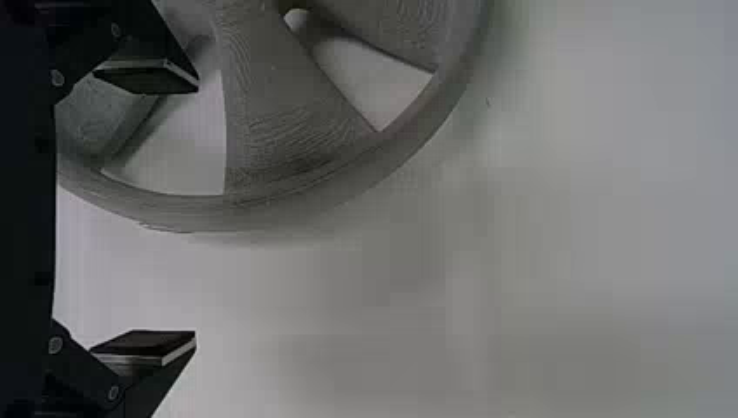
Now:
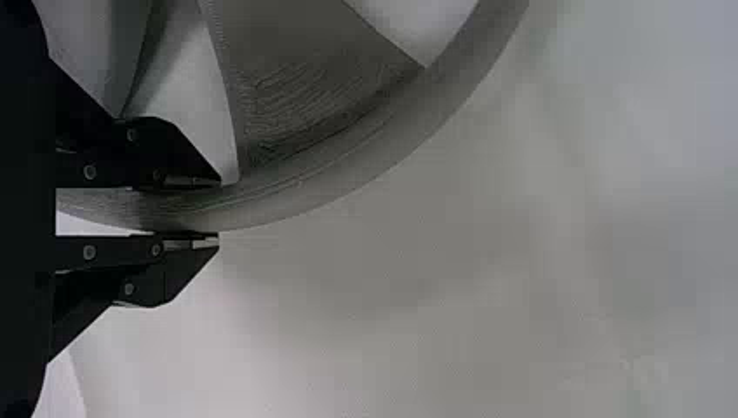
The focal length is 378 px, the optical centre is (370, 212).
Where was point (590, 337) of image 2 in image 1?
[465, 389]
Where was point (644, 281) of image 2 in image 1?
[516, 353]
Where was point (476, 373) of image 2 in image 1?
[368, 399]
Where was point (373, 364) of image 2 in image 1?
[287, 373]
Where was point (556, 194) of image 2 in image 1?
[464, 268]
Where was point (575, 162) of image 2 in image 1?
[483, 248]
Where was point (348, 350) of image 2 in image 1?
[271, 356]
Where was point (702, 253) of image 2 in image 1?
[562, 341]
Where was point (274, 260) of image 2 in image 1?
[231, 267]
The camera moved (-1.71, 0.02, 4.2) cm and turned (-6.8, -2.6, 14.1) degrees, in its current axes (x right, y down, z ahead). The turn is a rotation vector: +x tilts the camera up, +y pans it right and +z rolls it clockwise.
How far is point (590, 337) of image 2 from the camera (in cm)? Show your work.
Match in image 1: (465, 389)
Lens distortion: small
With the camera's turn undone = (465, 389) rotated by (6.8, 2.6, -14.1) degrees = (513, 310)
Disparity in x = 513 − 590 = -77 px
Pixels from centre = 513 − 370 = 143 px
Depth = (focal length × move right − pixels from centre × move ahead) / disparity = (378 × (-1.71) − 143 × 4.2) / (-77) = (-646.38 − 600.6) / (-77) = -1246.98 / (-77) = 16.2 cm
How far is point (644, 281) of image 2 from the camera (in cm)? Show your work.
Match in image 1: (516, 353)
Lens distortion: small
With the camera's turn undone = (516, 353) rotated by (6.8, 2.6, -14.1) degrees = (556, 266)
Disparity in x = 556 − 644 = -88 px
Pixels from centre = 556 − 370 = 186 px
Depth = (focal length × move right − pixels from centre × move ahead) / disparity = (378 × (-1.71) − 186 × 4.2) / (-88) = (-646.38 − 781.2) / (-88) = -1427.58 / (-88) = 16.2 cm
